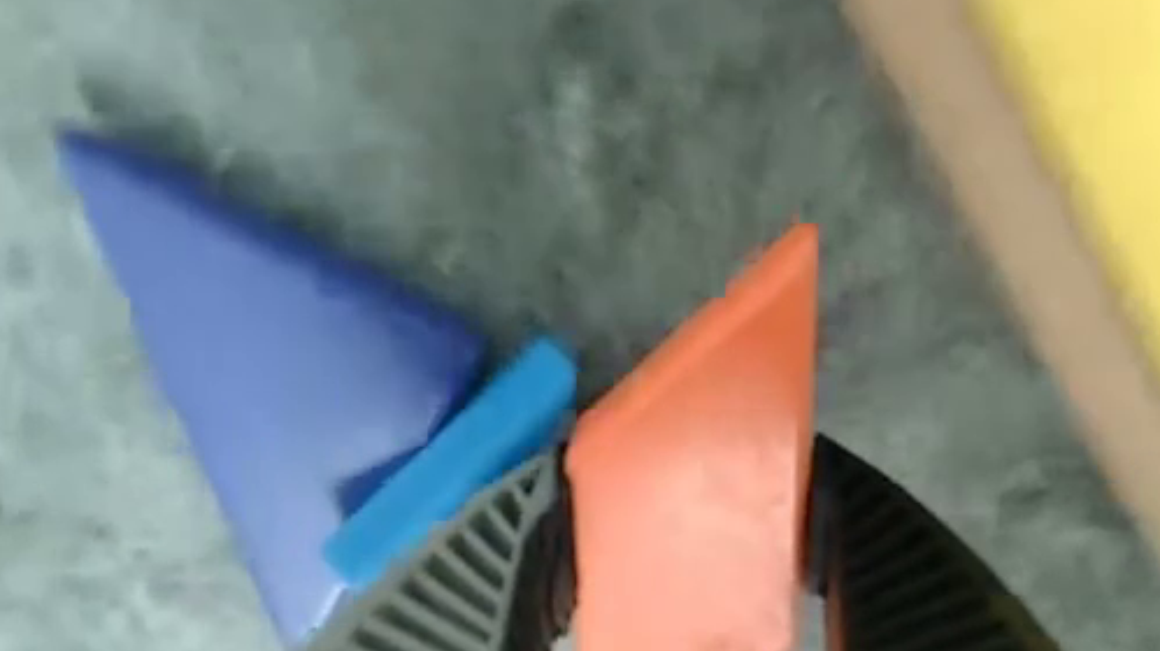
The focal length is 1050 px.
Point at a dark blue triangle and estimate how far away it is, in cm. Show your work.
Pixel: (249, 324)
Edges: (164, 394), (400, 279)
Size in the image = sqrt((400 - 164)^2 + (394 - 279)^2) = 263 px
Physical size: about 2.9 cm
Depth = focal length * physical size / size in the image = 1050 * 2.9 / 263 = 11.6 cm
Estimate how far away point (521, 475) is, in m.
0.116
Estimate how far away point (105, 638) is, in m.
0.143
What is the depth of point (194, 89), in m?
0.114
